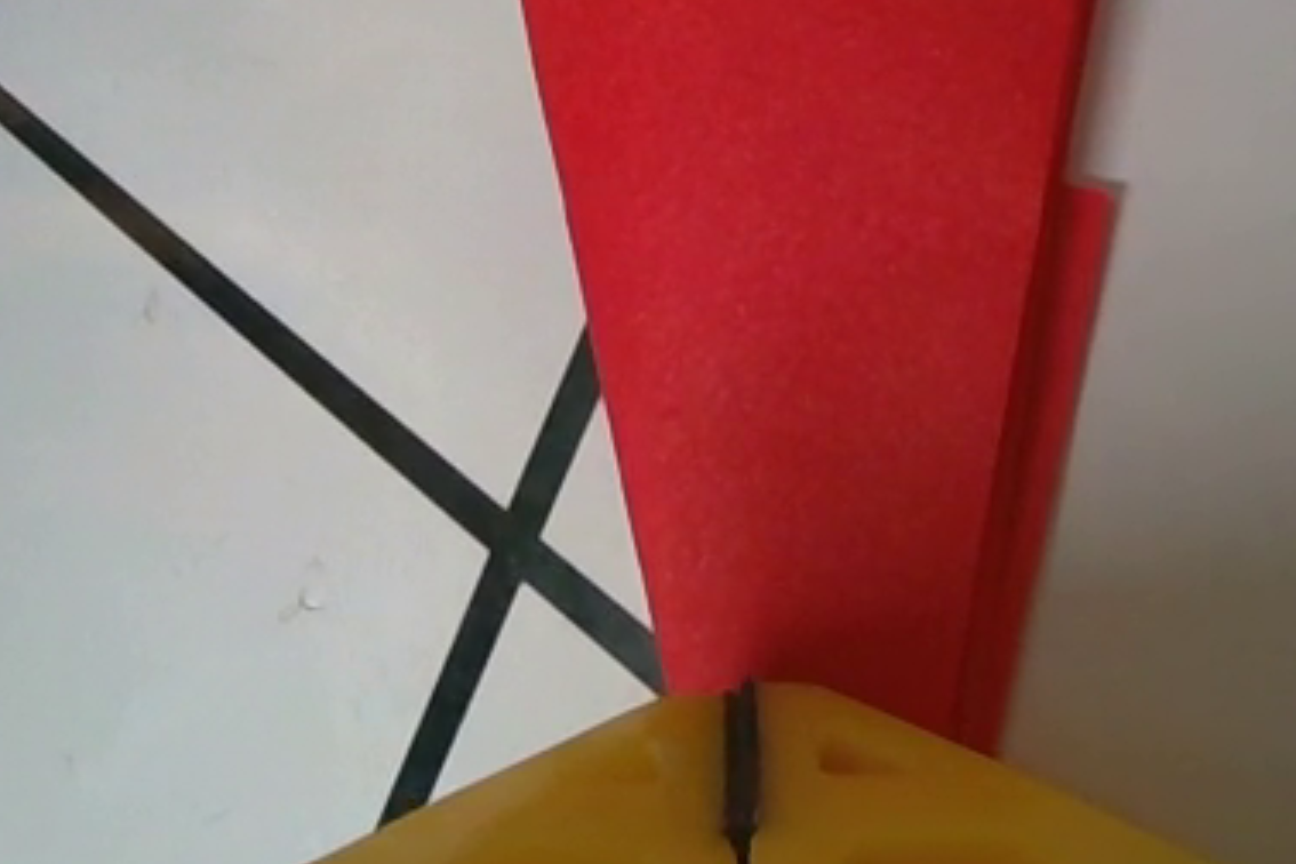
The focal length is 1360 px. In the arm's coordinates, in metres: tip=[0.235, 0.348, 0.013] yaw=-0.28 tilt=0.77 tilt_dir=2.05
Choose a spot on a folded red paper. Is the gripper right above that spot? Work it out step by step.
Folded red paper: at (804, 15)
Going straight down, the gripper lands at: (778, 755)
Offset right in the image ~ 0.006 m
Offset up in the image ~ 0.053 m
Image right, in the arm's axes = (cos(yaw), sin(yaw)) = (cos(-0.28), sin(-0.28)) = (0.961, -0.276)
Image up, in the arm's axes = (-sin(yaw), cos(yaw)) = (0.276, 0.961)
Move = offset right * image right + offset up * image up = 0.006 * (0.961, -0.276) + 0.053 * (0.276, 0.961) = (0.020, 0.049) m
Goal = tip + move = (0.235, 0.348) + (0.020, 0.049) = (0.255, 0.397) m
Distance to move = sqrt(0.020**2 + 0.049**2) = 0.053 m
Lined up (within 0.02 m)? 0.053 >= 0.02, so no
